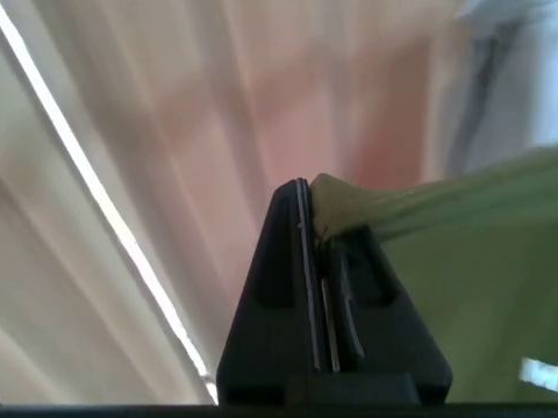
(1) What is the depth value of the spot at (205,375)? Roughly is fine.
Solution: Roughly 86cm
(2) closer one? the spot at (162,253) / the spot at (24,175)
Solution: The spot at (24,175)
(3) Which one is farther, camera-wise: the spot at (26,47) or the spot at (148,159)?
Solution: The spot at (148,159)
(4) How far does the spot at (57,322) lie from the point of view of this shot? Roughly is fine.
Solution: Roughly 65cm
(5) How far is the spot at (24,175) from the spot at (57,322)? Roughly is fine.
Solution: Roughly 28cm
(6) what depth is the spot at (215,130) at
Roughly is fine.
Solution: Roughly 57cm
